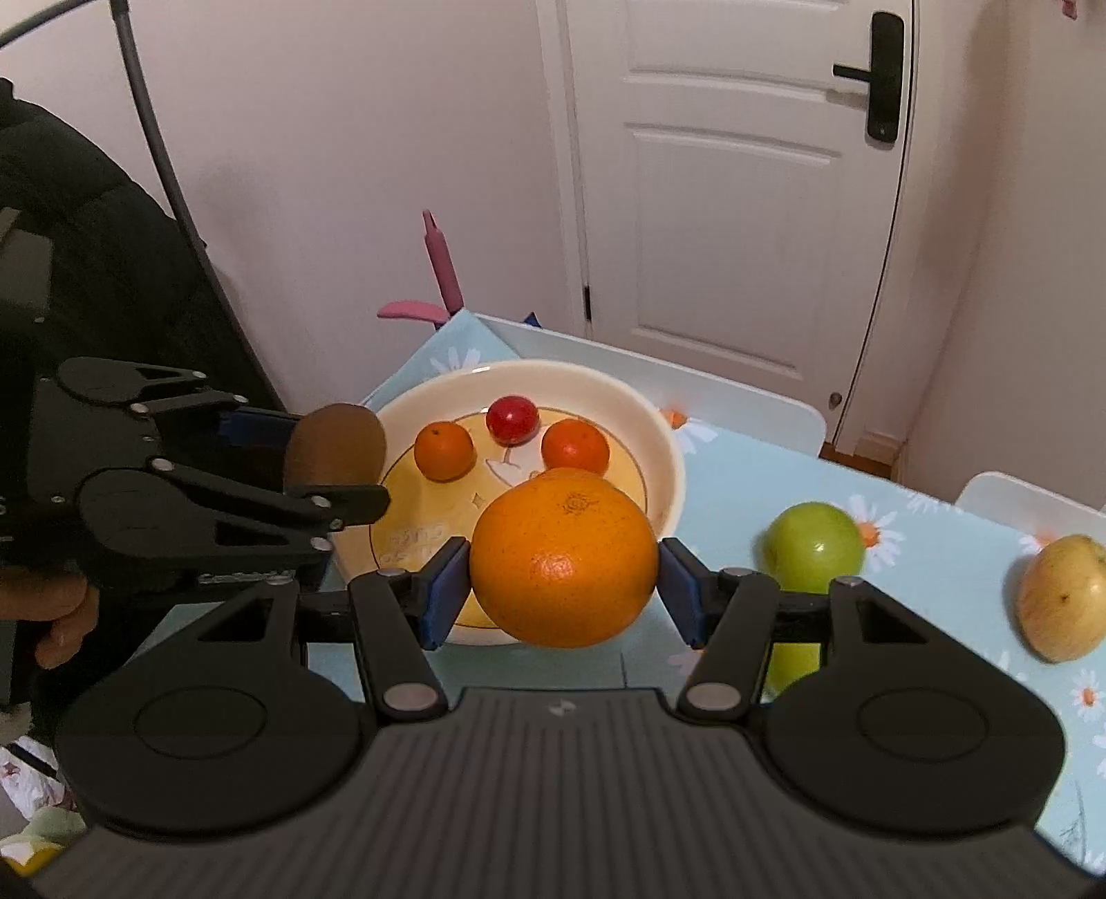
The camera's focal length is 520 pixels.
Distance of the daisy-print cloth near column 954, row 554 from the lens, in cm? 23.6
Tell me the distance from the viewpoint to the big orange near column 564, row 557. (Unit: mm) 118
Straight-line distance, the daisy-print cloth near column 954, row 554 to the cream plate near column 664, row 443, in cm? 19.8
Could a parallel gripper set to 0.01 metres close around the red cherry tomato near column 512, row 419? Nope
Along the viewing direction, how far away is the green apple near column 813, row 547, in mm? 212
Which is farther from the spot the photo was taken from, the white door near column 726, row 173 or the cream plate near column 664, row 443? white door
